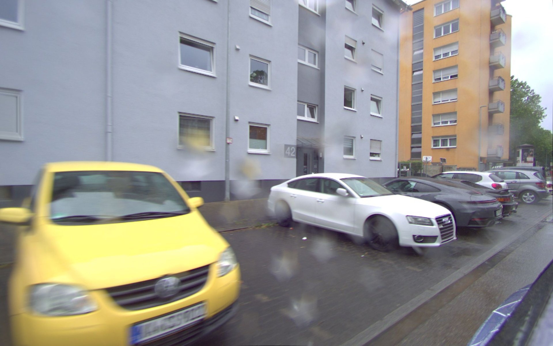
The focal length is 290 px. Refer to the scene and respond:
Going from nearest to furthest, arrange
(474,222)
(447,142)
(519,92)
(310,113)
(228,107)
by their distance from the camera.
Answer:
(474,222), (228,107), (310,113), (447,142), (519,92)

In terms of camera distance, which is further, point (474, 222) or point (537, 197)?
point (537, 197)

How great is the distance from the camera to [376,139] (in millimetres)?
18411

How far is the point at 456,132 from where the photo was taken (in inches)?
1380

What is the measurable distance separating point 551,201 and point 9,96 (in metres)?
21.2

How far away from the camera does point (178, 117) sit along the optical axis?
10151 millimetres

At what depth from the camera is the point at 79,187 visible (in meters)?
3.54

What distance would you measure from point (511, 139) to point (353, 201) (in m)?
47.5

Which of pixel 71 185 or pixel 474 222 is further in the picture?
pixel 474 222

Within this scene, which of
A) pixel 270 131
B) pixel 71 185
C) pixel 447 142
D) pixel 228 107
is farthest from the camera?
pixel 447 142

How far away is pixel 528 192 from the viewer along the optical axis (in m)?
13.5

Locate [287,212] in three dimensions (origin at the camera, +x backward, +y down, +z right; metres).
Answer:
(-7.45, 1.08, 0.38)

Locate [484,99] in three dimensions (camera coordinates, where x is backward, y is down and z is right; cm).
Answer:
(-3373, -791, 2498)

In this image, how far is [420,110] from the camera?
126 ft

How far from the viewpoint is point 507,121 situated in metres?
40.0

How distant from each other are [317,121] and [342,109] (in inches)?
78.0

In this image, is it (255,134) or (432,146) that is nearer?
(255,134)

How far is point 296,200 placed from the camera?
7.20 metres

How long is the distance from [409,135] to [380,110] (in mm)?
23822

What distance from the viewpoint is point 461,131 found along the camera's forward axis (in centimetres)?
3469

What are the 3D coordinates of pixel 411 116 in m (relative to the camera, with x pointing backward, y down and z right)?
(-39.27, -7.09, 19.04)

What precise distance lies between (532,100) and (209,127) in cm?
5946

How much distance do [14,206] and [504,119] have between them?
2010 inches
